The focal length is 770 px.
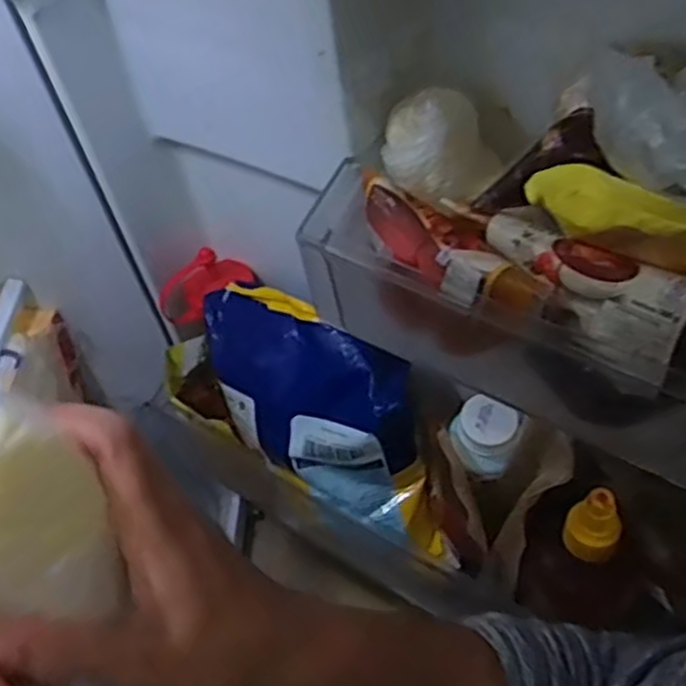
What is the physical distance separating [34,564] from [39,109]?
1.280 ft

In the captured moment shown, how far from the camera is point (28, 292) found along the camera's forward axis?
2.358 feet

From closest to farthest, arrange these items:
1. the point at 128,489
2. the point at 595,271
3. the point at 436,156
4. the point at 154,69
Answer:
the point at 595,271 → the point at 128,489 → the point at 436,156 → the point at 154,69

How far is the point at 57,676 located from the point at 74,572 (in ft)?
0.130

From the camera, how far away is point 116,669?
0.299 metres

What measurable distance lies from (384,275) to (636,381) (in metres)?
0.109

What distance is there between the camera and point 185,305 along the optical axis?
2.114ft

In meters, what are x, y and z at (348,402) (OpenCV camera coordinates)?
(0.004, 0.043, 0.558)

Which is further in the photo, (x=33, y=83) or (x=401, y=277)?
(x=33, y=83)

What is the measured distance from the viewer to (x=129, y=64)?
20.45 inches

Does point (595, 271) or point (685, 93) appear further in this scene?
point (595, 271)

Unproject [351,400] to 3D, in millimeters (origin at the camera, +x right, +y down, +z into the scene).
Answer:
(6, 42, 557)

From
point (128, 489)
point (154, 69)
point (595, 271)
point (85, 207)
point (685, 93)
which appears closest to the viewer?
point (685, 93)

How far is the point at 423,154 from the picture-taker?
1.171ft

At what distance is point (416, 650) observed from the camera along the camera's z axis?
37.6 cm

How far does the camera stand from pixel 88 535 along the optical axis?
1.039 feet

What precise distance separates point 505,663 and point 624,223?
0.246 m

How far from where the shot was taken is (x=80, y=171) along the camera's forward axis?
0.613 meters

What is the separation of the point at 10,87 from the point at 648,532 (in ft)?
1.727

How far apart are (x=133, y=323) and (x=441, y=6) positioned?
1.646 ft

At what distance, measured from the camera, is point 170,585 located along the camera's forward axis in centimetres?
31.5

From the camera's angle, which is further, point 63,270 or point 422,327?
point 63,270

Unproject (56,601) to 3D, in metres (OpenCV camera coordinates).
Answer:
(-0.114, 0.103, 0.302)
